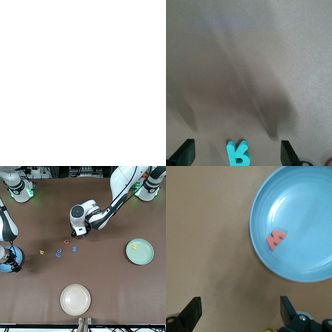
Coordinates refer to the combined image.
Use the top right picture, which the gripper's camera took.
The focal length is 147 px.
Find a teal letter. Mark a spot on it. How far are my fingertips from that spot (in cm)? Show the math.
Where the fingertips would meet: pixel (238, 147), depth ≈ 16.4 cm
Teal letter: pixel (238, 154), depth ≈ 17.2 cm
Forward = object depth - fingertip depth = 17.2 - 16.4 = 0.8 cm
Right of the fingertips ≈ -0.1 cm
Down from the fingertips ≈ 1.2 cm
Total distance = √(forward² + right² + down²) = √(0.8² + (-0.1)² + 1.2²) = 1.4 cm
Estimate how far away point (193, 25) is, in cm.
14.5
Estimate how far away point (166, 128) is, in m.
0.18
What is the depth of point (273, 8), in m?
0.13
